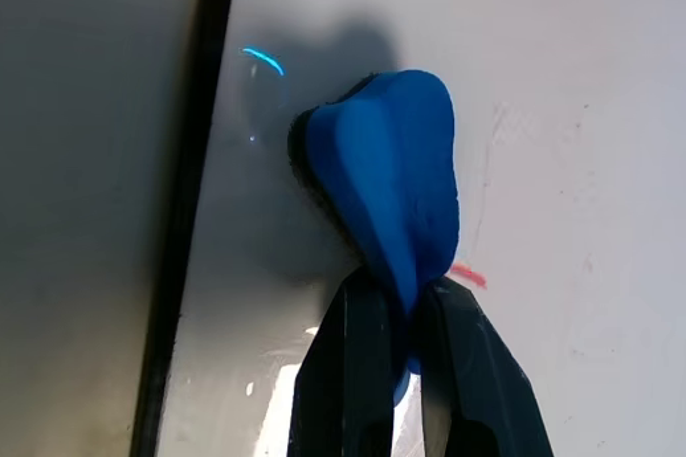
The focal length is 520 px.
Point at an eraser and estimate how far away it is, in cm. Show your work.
Location: (391, 191)
Endpoints: (344, 95), (457, 243)
Apparent span = √((457 - 344)² + (243 - 95)²) = 186 px
Physical span ≈ 4.1 cm
Depth = focal length × physical span / apparent span = 520 × 4.1 / 186 = 11.5 cm
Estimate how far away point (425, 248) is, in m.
0.11
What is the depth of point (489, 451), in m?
0.08
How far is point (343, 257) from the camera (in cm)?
13.5
